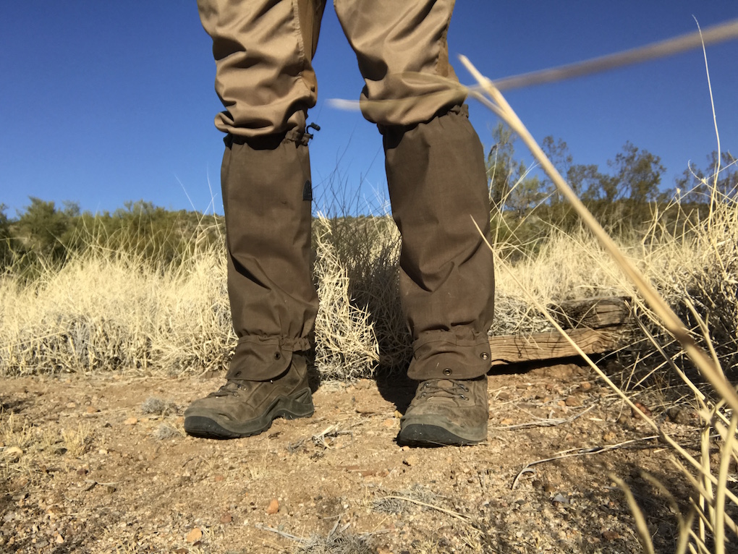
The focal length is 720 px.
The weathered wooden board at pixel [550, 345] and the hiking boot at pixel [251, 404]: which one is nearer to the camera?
The hiking boot

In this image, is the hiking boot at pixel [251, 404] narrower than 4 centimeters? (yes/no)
No

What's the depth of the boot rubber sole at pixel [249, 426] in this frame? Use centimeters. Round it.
126 centimeters

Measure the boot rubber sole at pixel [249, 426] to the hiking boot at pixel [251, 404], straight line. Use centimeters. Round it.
4 centimeters

